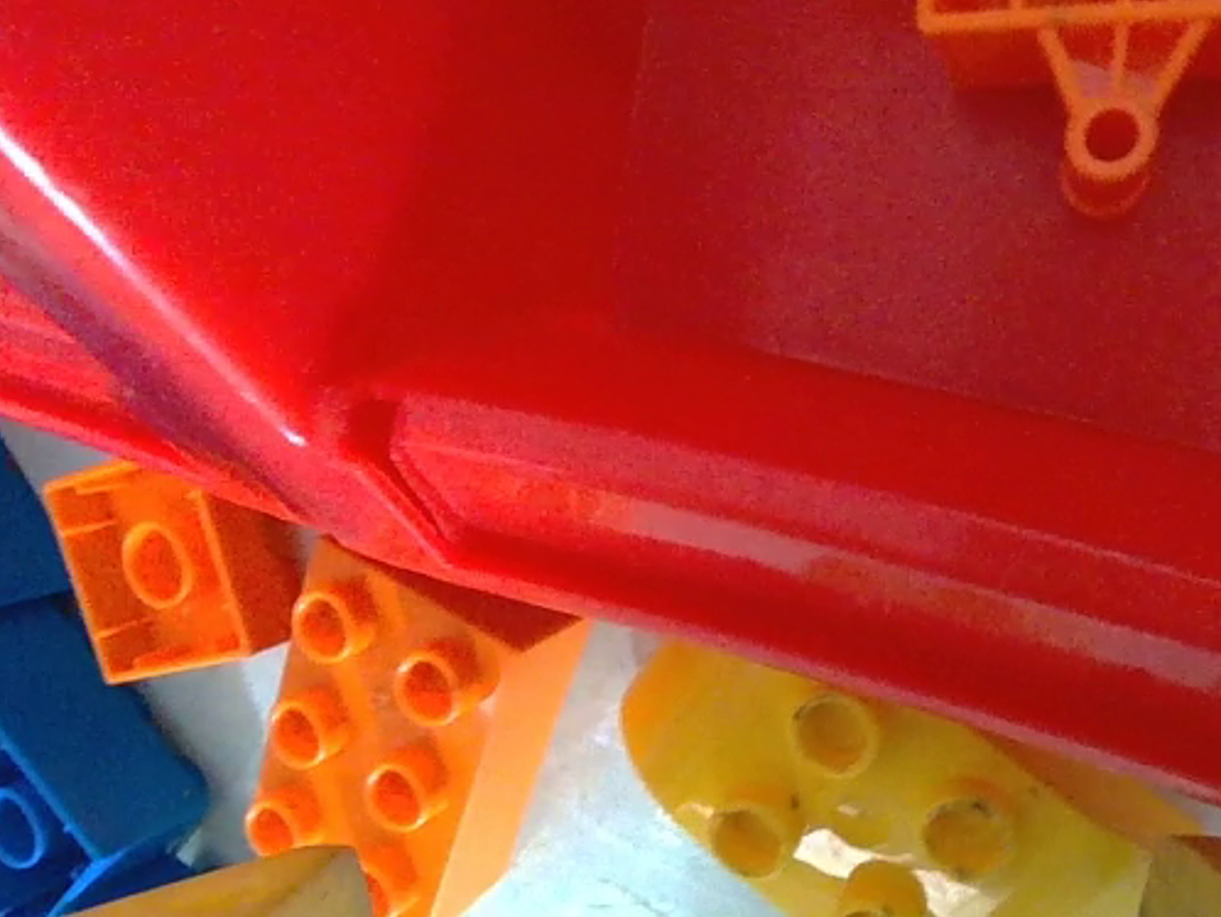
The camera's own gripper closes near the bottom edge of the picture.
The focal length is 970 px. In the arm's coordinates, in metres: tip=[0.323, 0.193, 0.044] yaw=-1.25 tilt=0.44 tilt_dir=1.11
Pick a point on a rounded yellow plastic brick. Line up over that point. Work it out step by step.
Rounded yellow plastic brick: at (886, 861)
Spot straight below the gripper: (785, 845)
Offset right in the picture ≈ 0.011 m
Offset up in the picture ≈ -0.001 m
Picture right, in the arm's axes = (cos(yaw), sin(yaw)) = (cos(-1.25), sin(-1.25)) = (0.315, -0.949)
Picture up, in the arm's axes = (-sin(yaw), cos(yaw)) = (0.949, 0.315)
Move = offset right × picture right + offset up × picture up = 0.011 × (0.315, -0.949) + (-0.001) × (0.949, 0.315) = (0.003, -0.011) m
Goal = tip + move = (0.323, 0.193) + (0.003, -0.011) = (0.326, 0.182) m
Length of the move = √(0.003² + (-0.011)²) = 0.011 m
Lined up before moving (within 0.02 m)? 0.011 < 0.02, so yes
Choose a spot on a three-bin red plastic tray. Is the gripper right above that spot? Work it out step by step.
Three-bin red plastic tray: at (775, 506)
Spot straight below the gripper: (785, 845)
Offset right in the picture ≈ 0.007 m
Offset up in the picture ≈ 0.040 m
Picture right, in the arm's axes = (cos(yaw), sin(yaw)) = (cos(-1.25), sin(-1.25)) = (0.315, -0.949)
Picture up, in the arm's axes = (-sin(yaw), cos(yaw)) = (0.949, 0.315)
Move = offset right × picture right + offset up × picture up = 0.007 × (0.315, -0.949) + 0.040 × (0.949, 0.315) = (0.040, 0.006) m
Goal = tip + move = (0.323, 0.193) + (0.040, 0.006) = (0.363, 0.199) m
Length of the move = √(0.040² + 0.006²) = 0.040 m
Lined up (within 0.02 m)? 0.040 ≥ 0.02, so no
